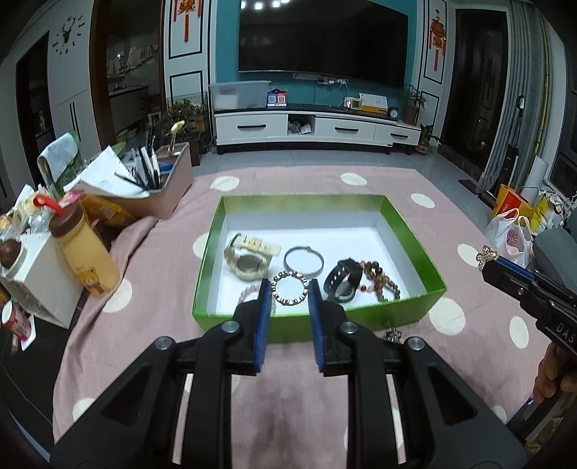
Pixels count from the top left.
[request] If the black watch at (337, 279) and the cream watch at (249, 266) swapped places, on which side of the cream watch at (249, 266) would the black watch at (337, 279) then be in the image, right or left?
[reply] left
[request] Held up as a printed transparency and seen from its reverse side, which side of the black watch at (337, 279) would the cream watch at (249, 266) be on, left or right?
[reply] right
